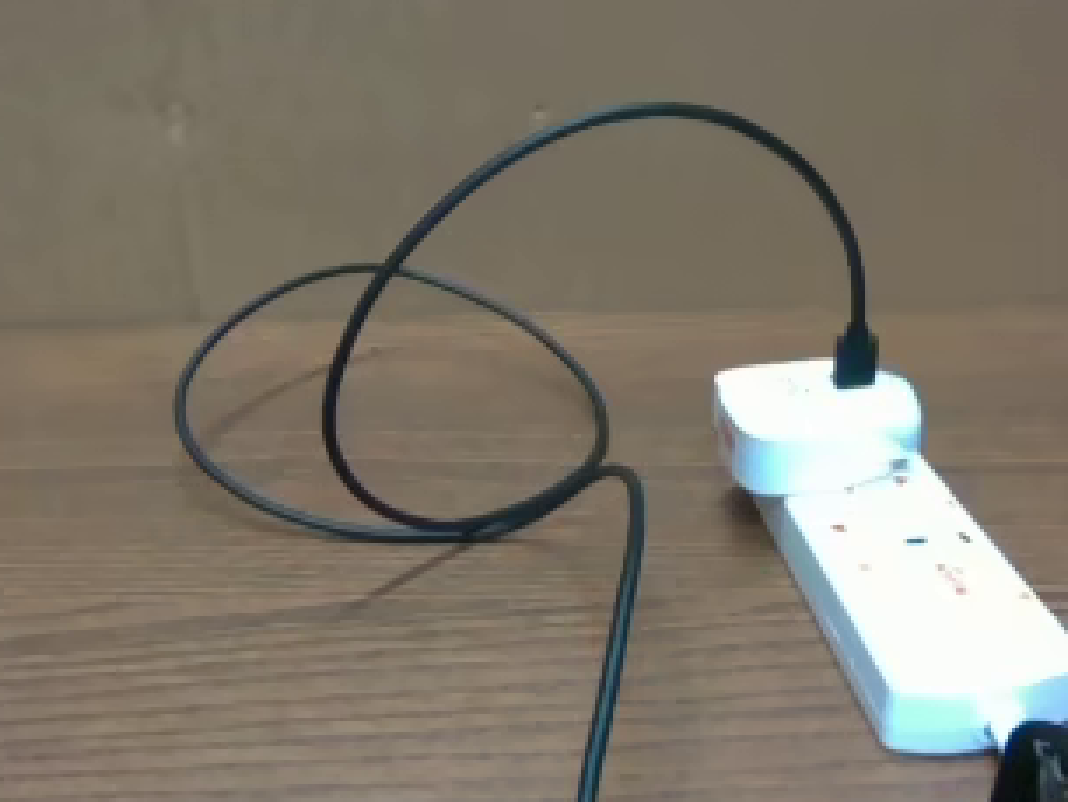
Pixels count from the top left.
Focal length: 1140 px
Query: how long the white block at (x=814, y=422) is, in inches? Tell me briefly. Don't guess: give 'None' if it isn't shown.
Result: Measured along its longest side, the white block at (x=814, y=422) is about 2.8 inches.
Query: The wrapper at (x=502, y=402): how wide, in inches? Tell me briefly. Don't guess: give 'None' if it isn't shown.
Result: None
